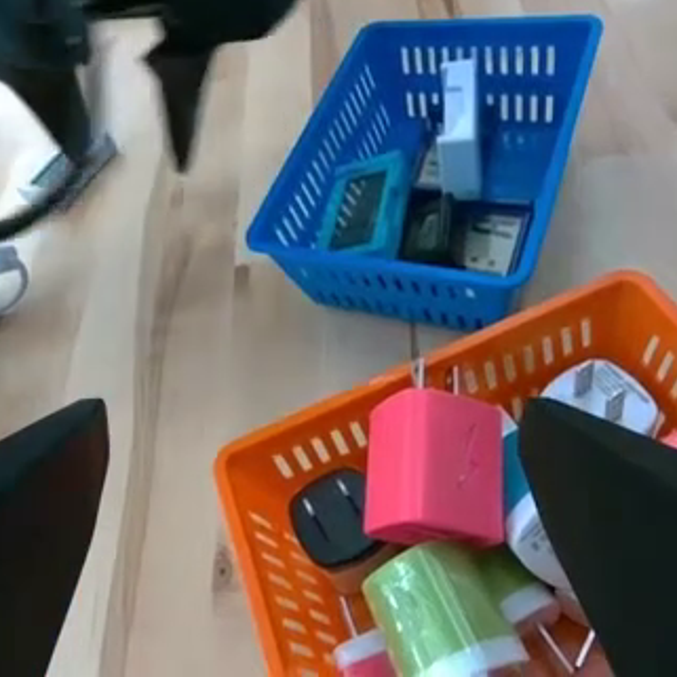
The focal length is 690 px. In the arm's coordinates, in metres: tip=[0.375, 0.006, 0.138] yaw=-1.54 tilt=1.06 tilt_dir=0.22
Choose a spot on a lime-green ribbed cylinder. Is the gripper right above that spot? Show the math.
Lime-green ribbed cylinder: at (446, 608)
Spot straight below the gripper: (408, 586)
Offset right in the picture ≈ 0.008 m
Offset up in the picture ≈ -0.005 m
Picture right, in the arm's axes = (cos(yaw), sin(yaw)) = (cos(-1.54), sin(-1.54)) = (0.031, -1.000)
Picture up, in the arm's axes = (-sin(yaw), cos(yaw)) = (1.000, 0.031)
Move = offset right × picture right + offset up × picture up = 0.008 × (0.031, -1.000) + (-0.005) × (1.000, 0.031) = (-0.005, -0.008) m
Target = tip + move = (0.375, 0.006) + (-0.005, -0.008) = (0.370, -0.002) m
Length of the move = √((-0.005)² + (-0.008)²) = 0.009 m
Lined up (within 0.02 m)? 0.009 < 0.02, so yes
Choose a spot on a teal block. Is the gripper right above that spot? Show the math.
Teal block: at (363, 211)
Spot straight below the gripper: (408, 586)
Offset right in the picture ≈ -0.002 m
Offset up in the picture ≈ 0.170 m
Picture right, in the arm's axes = (cos(yaw), sin(yaw)) = (cos(-1.54), sin(-1.54)) = (0.031, -1.000)
Picture up, in the arm's axes = (-sin(yaw), cos(yaw)) = (1.000, 0.031)
Move = offset right × picture right + offset up × picture up = -0.002 × (0.031, -1.000) + 0.170 × (1.000, 0.031) = (0.170, 0.007) m
Target = tip + move = (0.375, 0.006) + (0.170, 0.007) = (0.545, 0.013) m
Length of the move = √(0.170² + 0.007²) = 0.170 m
Lined up (within 0.02 m)? 0.170 ≥ 0.02, so no
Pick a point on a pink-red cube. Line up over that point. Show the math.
Pink-red cube: at (433, 471)
Spot straight below the gripper: (408, 586)
Offset right in the picture ≈ 0.012 m
Offset up in the picture ≈ 0.027 m
Picture right, in the arm's axes = (cos(yaw), sin(yaw)) = (cos(-1.54), sin(-1.54)) = (0.031, -1.000)
Picture up, in the arm's axes = (-sin(yaw), cos(yaw)) = (1.000, 0.031)
Move = offset right × picture right + offset up × picture up = 0.012 × (0.031, -1.000) + 0.027 × (1.000, 0.031) = (0.027, -0.011) m
Target = tip + move = (0.375, 0.006) + (0.027, -0.011) = (0.402, -0.005) m
Length of the move = √(0.027² + (-0.011)²) = 0.029 m
Already lined up (within 0.02 m)? 0.029 ≥ 0.02, so no
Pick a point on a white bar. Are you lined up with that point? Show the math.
White bar: at (456, 98)
Spot straight below the gripper: (408, 586)
Offset right in the picture ≈ 0.048 m
Offset up in the picture ≈ 0.210 m
Picture right, in the arm's axes = (cos(yaw), sin(yaw)) = (cos(-1.54), sin(-1.54)) = (0.031, -1.000)
Picture up, in the arm's axes = (-sin(yaw), cos(yaw)) = (1.000, 0.031)
Move = offset right × picture right + offset up × picture up = 0.048 × (0.031, -1.000) + 0.210 × (1.000, 0.031) = (0.211, -0.041) m
Target = tip + move = (0.375, 0.006) + (0.211, -0.041) = (0.586, -0.035) m
Length of the move = √(0.211² + (-0.041)²) = 0.215 m
Lined up (within 0.02 m)? 0.215 ≥ 0.02, so no
